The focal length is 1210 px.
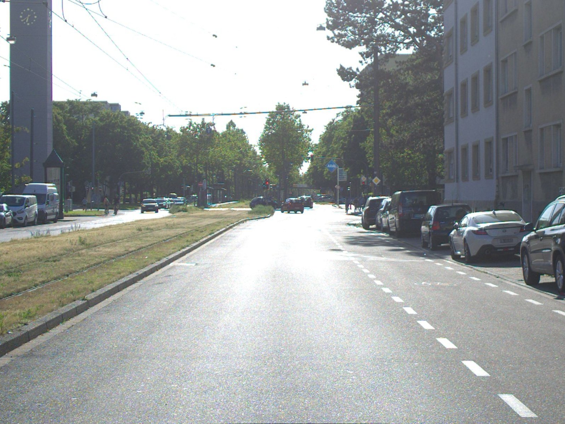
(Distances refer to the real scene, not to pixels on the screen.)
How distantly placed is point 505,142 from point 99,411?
43.2 meters

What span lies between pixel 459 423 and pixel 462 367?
3.03 metres

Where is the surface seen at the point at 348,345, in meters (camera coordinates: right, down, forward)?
(0.75, 1.51, 13.82)

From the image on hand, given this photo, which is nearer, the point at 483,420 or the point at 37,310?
the point at 483,420

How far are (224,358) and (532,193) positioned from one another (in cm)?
3405

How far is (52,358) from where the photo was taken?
12520mm

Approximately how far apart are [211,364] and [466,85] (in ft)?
172

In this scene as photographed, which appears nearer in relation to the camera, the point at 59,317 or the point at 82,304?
the point at 59,317

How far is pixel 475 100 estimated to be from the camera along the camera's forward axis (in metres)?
59.9

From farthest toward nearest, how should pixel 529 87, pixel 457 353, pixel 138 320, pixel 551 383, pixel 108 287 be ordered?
pixel 529 87, pixel 108 287, pixel 138 320, pixel 457 353, pixel 551 383

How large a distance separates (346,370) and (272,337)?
117 inches

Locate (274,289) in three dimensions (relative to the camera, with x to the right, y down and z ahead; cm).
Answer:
(-14, 141, 2214)

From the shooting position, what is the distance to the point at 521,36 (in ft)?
155

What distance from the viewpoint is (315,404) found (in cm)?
963

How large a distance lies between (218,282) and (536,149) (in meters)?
23.2

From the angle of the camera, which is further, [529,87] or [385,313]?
[529,87]

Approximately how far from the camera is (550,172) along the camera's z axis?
136 feet

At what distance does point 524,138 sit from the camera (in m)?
46.6

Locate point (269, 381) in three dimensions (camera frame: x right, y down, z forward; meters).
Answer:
(-0.12, 1.51, 10.93)

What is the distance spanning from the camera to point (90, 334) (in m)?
14.9

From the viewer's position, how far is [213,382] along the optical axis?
35.4ft

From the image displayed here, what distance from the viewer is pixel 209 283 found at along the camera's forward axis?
23722mm

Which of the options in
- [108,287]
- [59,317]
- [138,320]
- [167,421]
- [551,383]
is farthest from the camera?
[108,287]
